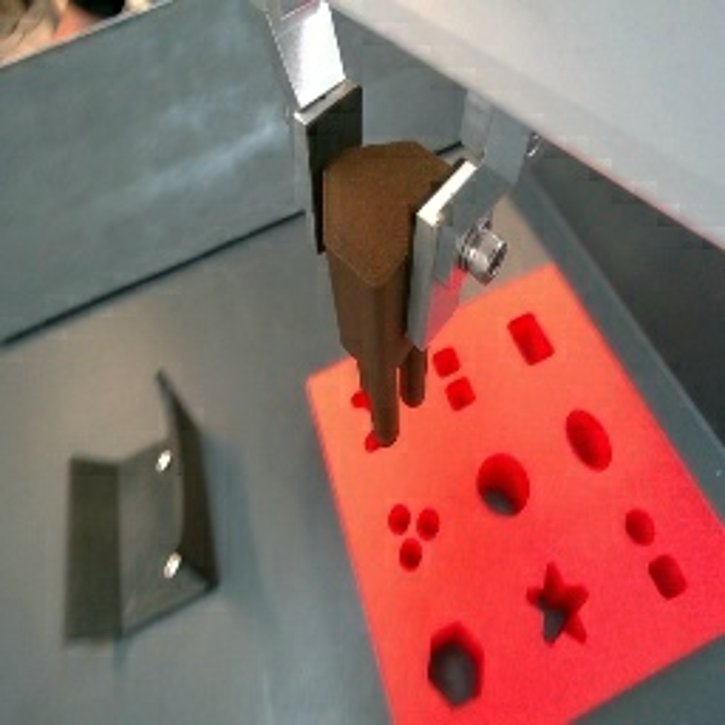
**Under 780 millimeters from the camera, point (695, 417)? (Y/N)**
Y.

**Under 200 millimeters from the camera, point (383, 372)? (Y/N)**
Y.

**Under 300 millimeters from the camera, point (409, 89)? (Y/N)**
N.

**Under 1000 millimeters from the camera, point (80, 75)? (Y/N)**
Y.

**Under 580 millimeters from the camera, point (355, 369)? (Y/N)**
Y.

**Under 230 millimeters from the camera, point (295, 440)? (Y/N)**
N.

